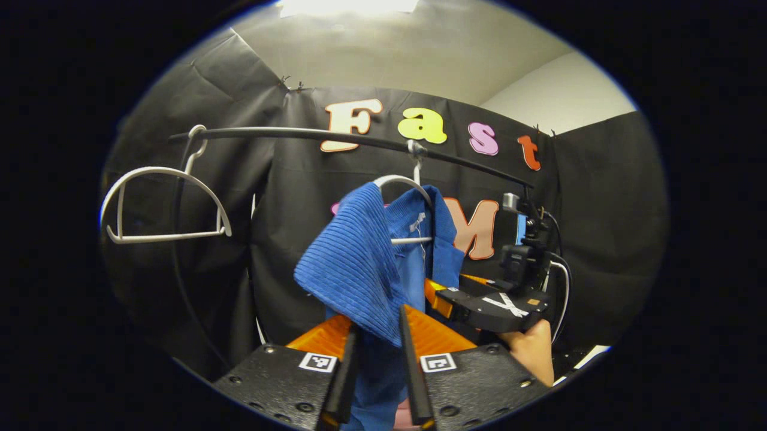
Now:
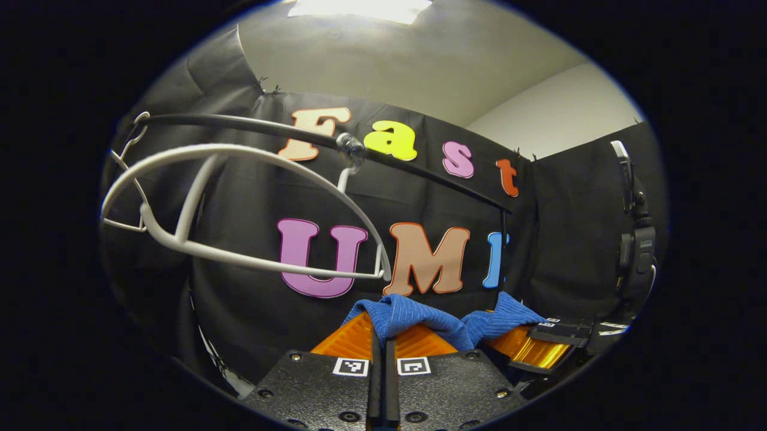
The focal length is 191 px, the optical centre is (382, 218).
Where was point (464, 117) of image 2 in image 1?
[480, 96]
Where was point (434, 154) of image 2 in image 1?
[461, 135]
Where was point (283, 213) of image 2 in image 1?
[335, 198]
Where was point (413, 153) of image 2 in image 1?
[443, 136]
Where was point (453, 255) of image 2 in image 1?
[485, 225]
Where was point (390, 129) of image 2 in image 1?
[420, 115]
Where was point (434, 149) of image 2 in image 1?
[461, 131]
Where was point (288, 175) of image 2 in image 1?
[334, 164]
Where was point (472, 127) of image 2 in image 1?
[489, 105]
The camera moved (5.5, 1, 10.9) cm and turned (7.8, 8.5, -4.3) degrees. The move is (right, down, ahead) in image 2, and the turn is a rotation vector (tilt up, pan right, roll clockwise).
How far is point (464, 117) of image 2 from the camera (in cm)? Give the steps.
Match in image 1: (480, 96)
Lens distortion: too large to triangulate
Estimated depth ≈ 204.0 cm
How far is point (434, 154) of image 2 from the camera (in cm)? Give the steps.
Match in image 1: (461, 135)
Lens distortion: too large to triangulate
Estimated depth ≈ 79.1 cm
